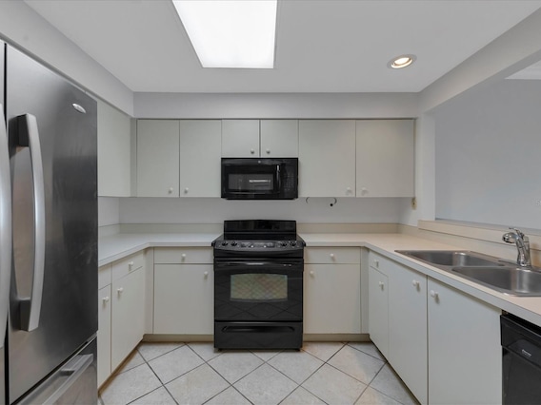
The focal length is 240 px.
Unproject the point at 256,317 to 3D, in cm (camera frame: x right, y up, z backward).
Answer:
(-12, -97, -206)

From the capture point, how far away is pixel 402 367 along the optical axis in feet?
5.35

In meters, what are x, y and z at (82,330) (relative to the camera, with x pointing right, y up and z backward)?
(-0.78, -0.53, -0.99)

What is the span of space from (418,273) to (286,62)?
1.68 metres

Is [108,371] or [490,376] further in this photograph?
[108,371]

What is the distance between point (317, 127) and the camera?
7.99 ft

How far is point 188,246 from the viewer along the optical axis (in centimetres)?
212

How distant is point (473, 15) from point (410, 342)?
1.93 metres

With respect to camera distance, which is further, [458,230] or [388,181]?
[388,181]

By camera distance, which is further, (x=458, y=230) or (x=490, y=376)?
(x=458, y=230)

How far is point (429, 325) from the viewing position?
1385 millimetres

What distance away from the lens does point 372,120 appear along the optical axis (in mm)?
2450

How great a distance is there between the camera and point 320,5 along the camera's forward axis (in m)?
1.26

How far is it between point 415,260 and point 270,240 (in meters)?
1.22

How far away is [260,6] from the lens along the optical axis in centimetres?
139

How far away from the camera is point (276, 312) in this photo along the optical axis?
207cm

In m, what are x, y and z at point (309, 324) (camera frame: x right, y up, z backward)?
(0.34, -1.08, -2.15)

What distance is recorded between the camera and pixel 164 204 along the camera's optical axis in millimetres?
2669

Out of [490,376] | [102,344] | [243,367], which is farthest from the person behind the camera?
[243,367]

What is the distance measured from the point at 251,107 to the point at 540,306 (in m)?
2.28

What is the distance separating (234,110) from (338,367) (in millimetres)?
2383

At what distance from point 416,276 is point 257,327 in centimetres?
129

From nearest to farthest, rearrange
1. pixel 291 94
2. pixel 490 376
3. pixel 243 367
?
pixel 490 376
pixel 243 367
pixel 291 94
